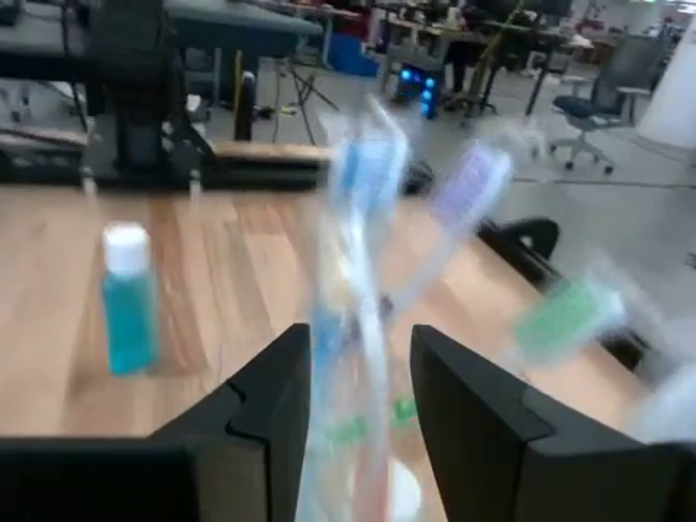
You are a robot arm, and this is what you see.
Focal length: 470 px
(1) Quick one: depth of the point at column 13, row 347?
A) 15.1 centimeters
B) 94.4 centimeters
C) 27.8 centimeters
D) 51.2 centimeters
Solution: C
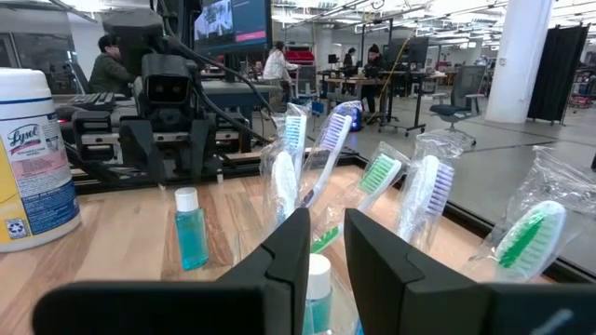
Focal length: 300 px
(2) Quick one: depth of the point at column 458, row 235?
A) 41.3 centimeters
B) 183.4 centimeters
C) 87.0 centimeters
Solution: A
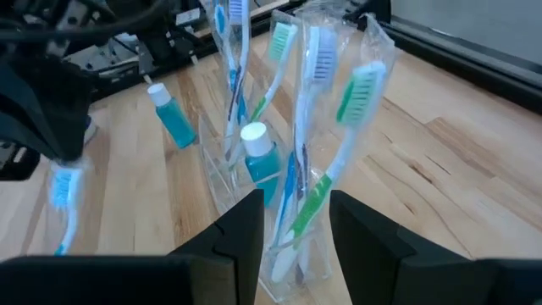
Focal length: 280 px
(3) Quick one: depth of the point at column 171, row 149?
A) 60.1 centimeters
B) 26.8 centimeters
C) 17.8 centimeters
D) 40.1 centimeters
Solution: D
